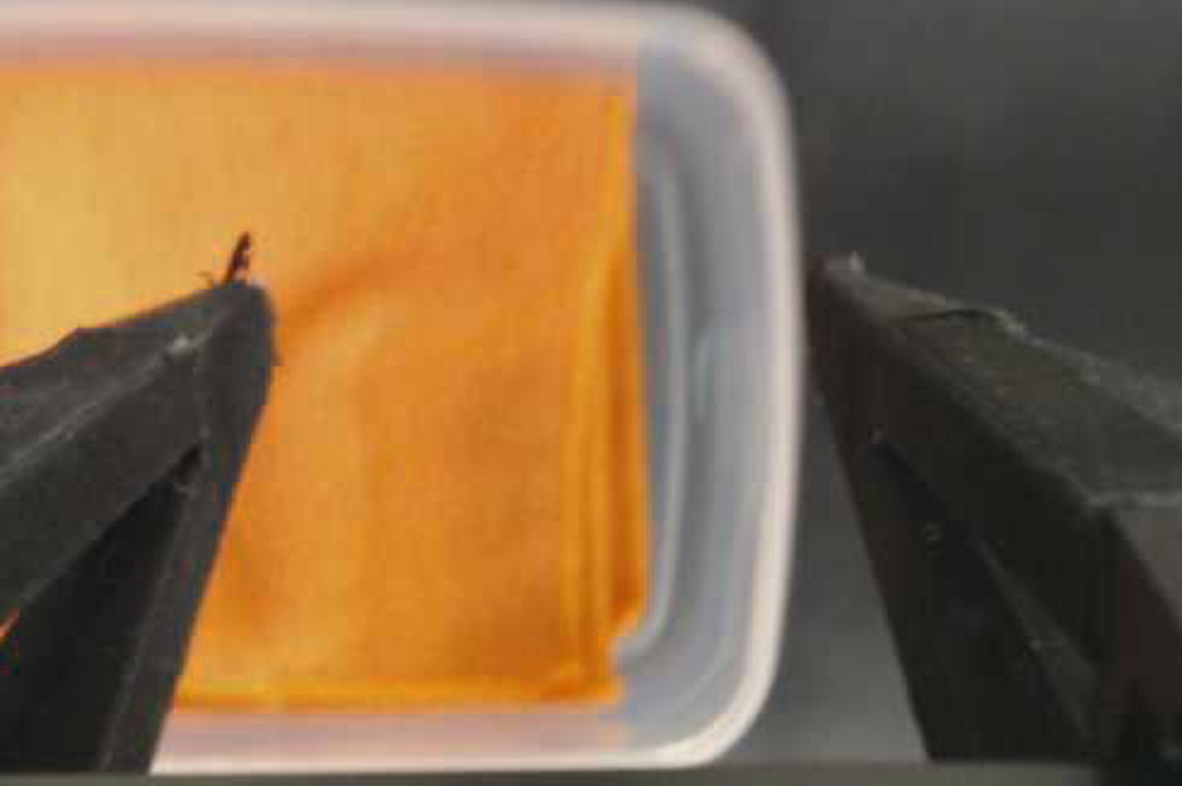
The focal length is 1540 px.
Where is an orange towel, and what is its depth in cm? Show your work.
Pixel: (435, 546)
Edges: (295, 44), (305, 705)
Span in the image = √((305 − 295)² + (705 − 44)²) = 661 px
Real span ≈ 15.0 cm
Depth = focal length × real span ÷ span in the image = 1540 × 15.0 ÷ 661 = 34.9 cm
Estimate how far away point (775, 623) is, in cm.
30.3
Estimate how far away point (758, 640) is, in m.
0.33
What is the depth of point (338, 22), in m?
0.33
